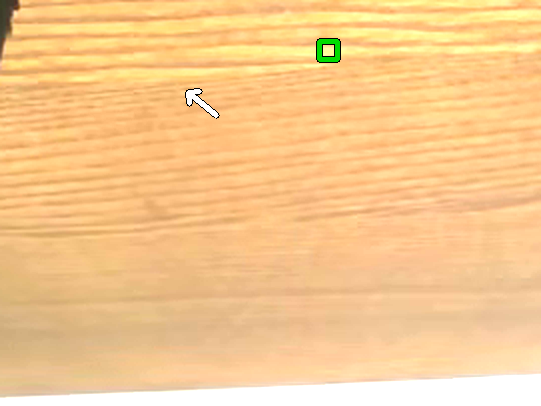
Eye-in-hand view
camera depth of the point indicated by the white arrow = 326 millimetres
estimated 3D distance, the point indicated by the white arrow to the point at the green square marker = 72 millimetres
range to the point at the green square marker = 302 millimetres
